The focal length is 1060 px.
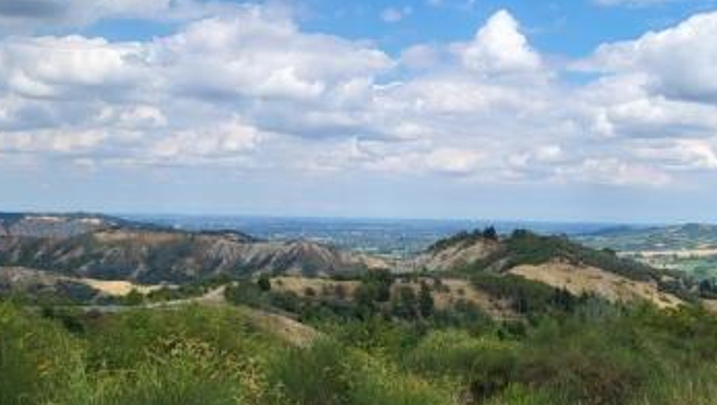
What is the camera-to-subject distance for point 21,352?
35.8 feet

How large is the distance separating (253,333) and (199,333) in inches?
123

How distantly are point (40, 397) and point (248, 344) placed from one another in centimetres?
717

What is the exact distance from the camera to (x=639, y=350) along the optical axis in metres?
45.8

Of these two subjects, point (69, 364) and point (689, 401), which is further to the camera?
point (689, 401)

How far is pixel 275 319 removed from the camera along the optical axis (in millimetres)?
63030

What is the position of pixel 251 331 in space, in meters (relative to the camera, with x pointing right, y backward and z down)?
(-1.94, -19.60, 2.37)

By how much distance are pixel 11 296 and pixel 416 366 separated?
30.9 meters

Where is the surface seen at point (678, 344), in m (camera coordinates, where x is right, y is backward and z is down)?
(17.20, -55.43, 7.62)

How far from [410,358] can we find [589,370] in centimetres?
784

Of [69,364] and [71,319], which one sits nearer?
[69,364]

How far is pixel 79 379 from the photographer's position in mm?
9773

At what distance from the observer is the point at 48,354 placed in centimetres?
1164

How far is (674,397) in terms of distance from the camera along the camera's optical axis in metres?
18.0

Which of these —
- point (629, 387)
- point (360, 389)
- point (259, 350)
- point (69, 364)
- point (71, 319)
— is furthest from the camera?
point (71, 319)

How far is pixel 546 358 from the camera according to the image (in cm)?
4262

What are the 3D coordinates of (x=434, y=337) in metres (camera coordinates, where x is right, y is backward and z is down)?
(3.61, -49.73, 6.40)

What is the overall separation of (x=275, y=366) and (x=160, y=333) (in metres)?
2.01

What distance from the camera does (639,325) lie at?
59209 mm

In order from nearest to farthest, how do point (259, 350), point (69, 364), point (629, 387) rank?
point (69, 364) → point (259, 350) → point (629, 387)

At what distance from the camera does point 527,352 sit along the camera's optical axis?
1759 inches

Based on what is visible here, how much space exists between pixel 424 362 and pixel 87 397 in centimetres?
3592

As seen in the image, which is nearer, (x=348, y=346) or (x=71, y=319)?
(x=348, y=346)
